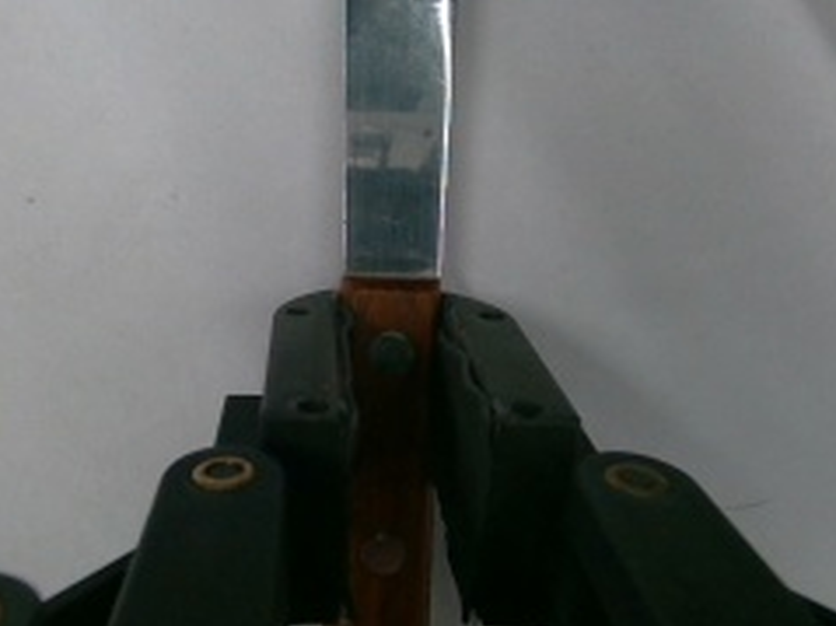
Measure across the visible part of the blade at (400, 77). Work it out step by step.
Real size ≈ 1.2 cm
Edge pixels: (349, 77), (451, 78)
Apparent size = √((451 - 349)² + (78 - 77)²) = 102 px
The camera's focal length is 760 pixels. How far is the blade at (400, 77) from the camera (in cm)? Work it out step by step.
Distance = focal length × real size / apparent size = 760 × 1.2 / 102 = 8.9 cm
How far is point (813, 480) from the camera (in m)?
0.110
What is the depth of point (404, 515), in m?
0.089
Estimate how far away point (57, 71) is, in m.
0.103
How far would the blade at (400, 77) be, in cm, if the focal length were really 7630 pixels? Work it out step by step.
Distance = focal length × real size / apparent size = 7630 × 1.2 / 102 = 89.8 cm
